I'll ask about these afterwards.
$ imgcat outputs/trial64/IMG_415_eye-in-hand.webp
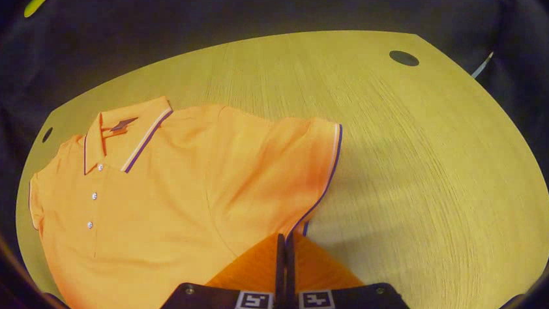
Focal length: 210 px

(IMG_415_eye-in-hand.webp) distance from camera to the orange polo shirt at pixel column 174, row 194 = 18.4 cm.
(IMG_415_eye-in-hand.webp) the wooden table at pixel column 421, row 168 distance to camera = 16.1 cm.
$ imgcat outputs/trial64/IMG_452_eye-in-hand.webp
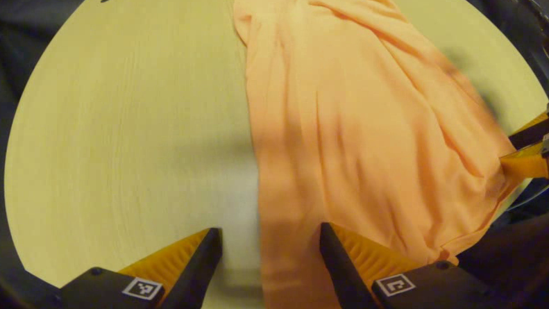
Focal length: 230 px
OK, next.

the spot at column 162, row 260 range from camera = 9.7 cm.
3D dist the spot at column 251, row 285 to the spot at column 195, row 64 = 22.4 cm.
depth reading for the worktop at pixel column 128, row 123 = 16.9 cm.
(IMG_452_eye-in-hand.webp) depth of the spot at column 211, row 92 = 18.0 cm.
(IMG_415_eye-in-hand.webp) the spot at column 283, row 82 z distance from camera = 26.4 cm.
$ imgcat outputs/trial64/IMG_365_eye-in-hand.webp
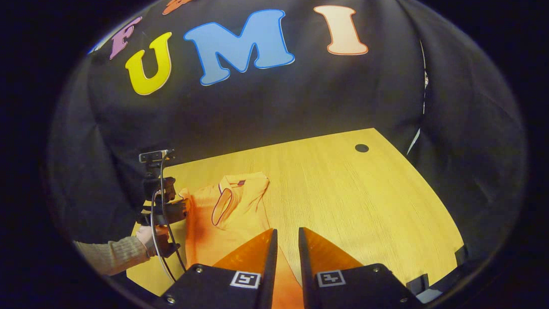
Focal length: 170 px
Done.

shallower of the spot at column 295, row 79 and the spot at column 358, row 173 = The spot at column 358, row 173.
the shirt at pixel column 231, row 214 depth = 43.0 cm.
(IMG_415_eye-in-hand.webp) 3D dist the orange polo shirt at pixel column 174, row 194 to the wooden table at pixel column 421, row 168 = 23.8 cm.
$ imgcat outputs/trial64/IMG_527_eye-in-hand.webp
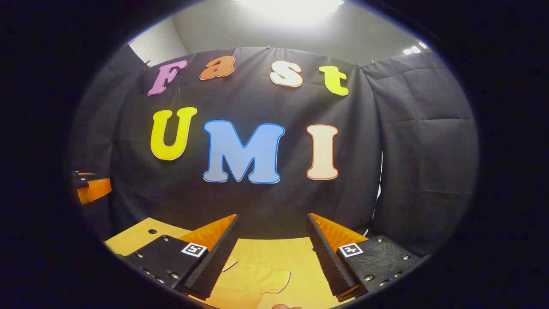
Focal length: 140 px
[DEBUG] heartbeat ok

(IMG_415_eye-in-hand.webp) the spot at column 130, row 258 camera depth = 14.2 cm.
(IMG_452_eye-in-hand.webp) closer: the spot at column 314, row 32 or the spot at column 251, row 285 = The spot at column 251, row 285.
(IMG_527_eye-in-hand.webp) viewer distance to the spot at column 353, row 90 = 71.3 cm.
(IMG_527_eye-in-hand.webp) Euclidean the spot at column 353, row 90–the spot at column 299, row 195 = 83.4 cm.
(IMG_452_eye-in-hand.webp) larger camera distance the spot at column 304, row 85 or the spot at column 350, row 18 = The spot at column 350, row 18.
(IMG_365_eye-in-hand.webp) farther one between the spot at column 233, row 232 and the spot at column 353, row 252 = The spot at column 233, row 232.
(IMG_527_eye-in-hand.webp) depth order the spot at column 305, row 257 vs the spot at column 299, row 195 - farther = The spot at column 299, row 195.
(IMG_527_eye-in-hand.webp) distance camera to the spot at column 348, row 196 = 67.4 cm.
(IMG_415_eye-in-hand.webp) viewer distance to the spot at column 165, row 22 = 31.3 cm.
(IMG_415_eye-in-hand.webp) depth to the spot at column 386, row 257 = 12.4 cm.
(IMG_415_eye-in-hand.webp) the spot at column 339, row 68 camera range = 26.9 cm.
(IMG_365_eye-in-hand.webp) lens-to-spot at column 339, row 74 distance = 52.2 cm.
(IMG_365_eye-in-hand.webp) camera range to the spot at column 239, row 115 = 64.8 cm.
